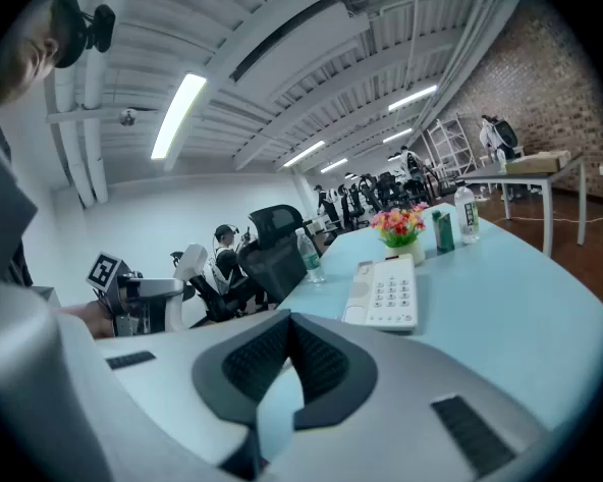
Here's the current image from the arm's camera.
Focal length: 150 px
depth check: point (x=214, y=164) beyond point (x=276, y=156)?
no
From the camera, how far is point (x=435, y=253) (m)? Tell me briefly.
0.42m.
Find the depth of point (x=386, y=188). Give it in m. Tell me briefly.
I'd say 3.96m.
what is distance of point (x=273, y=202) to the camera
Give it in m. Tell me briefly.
3.89m from the camera.
